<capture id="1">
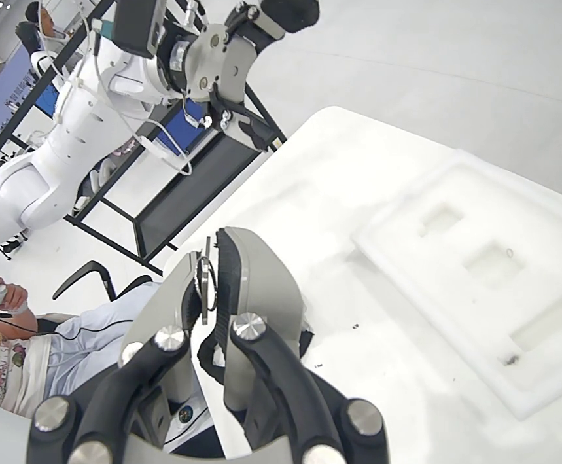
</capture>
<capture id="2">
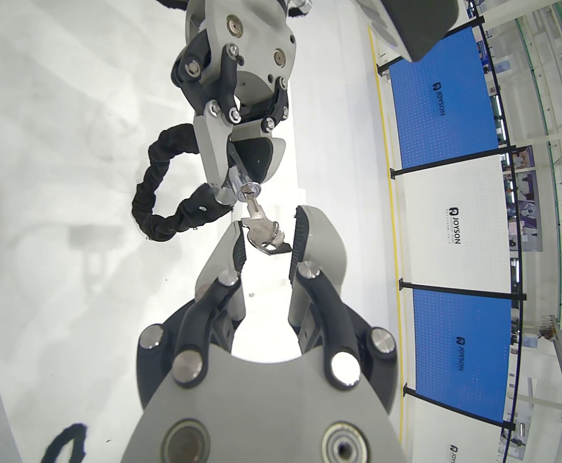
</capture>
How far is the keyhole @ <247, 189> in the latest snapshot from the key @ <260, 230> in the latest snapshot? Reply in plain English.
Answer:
approx 34 millimeters
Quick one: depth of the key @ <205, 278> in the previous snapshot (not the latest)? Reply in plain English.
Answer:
The depth is 113 millimeters.
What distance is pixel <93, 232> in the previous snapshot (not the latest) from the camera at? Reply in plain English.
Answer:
Roughly 1125 millimeters.
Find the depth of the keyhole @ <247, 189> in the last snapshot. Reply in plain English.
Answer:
Close to 146 millimeters.
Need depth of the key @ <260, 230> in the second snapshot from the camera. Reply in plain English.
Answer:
Estimated at 129 millimeters.
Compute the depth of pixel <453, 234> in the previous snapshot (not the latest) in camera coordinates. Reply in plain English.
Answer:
Approximately 464 millimeters.
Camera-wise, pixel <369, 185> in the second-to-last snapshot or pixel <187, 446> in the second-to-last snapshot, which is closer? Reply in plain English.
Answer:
Pixel <369, 185> in the second-to-last snapshot is closest.
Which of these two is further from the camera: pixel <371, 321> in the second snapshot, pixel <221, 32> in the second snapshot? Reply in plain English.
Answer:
Pixel <371, 321> in the second snapshot is further.
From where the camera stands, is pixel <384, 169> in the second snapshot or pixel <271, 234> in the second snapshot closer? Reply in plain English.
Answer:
Pixel <271, 234> in the second snapshot is the nearer one.
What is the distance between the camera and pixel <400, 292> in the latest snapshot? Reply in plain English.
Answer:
About 2679 millimeters from the camera.
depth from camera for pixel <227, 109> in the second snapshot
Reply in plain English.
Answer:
I'd say 130 millimeters.
